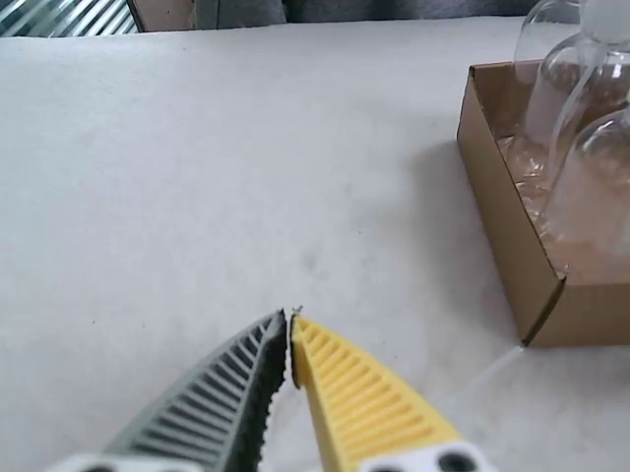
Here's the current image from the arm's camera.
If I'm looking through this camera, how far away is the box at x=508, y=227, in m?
Around 0.262 meters.

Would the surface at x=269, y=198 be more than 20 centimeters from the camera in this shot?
yes

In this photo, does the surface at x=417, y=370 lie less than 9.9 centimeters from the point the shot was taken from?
no

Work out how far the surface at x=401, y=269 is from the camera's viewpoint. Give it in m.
0.290 meters or so.

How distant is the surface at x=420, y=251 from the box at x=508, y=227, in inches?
It's about 2.3 inches.

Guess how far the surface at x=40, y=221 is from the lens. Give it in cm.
It's 34.3 centimeters away.

